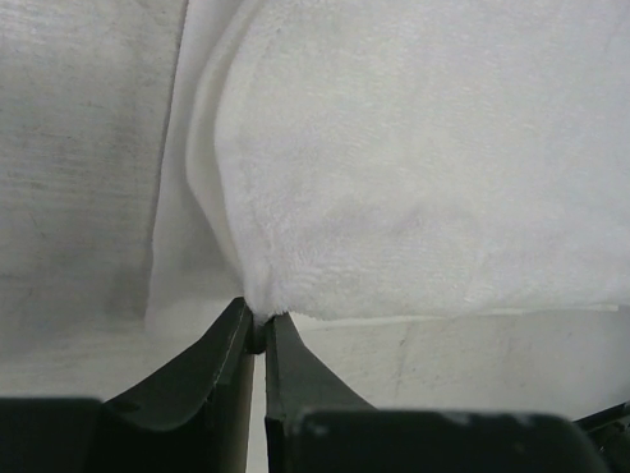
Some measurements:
which is nearer, the point at [553, 166] or the point at [225, 221]
Answer in a sentence.
Of the point at [553, 166] and the point at [225, 221], the lower depth value goes to the point at [225, 221].
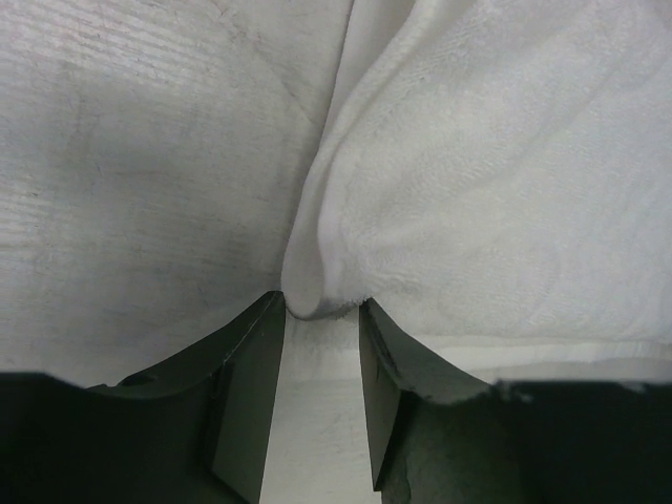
which is nearer, the point at [17, 485] or the point at [589, 118]
Answer in a sentence.
Of the point at [17, 485] and the point at [589, 118], the lower depth value goes to the point at [17, 485].
